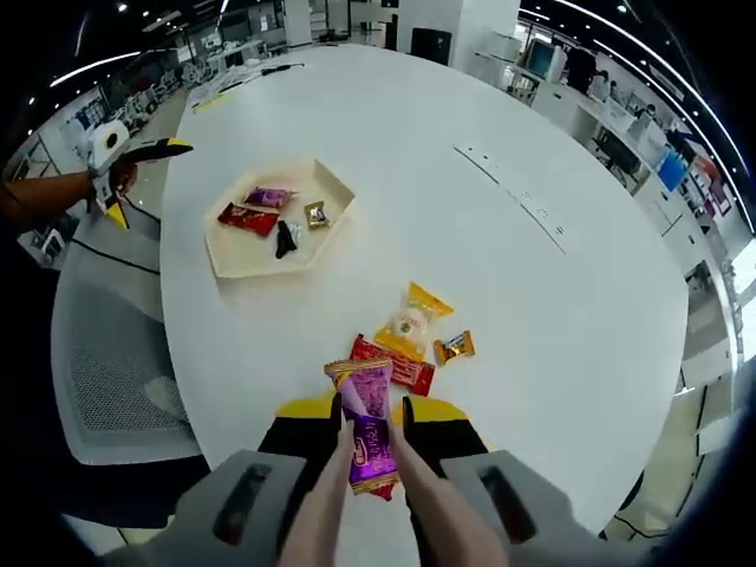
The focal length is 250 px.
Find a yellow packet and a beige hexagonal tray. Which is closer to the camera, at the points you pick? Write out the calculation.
Yellow packet: at (403, 336), depth ≈ 24.1 cm
Beige hexagonal tray: at (240, 253), depth ≈ 29.6 cm
Comparison: 24.1 < 29.6
Closer to the camera: yellow packet
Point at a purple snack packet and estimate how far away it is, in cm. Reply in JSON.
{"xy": [360, 380], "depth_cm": 13.0}
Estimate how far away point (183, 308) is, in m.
0.263
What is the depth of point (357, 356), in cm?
23.4
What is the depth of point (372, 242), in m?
0.309
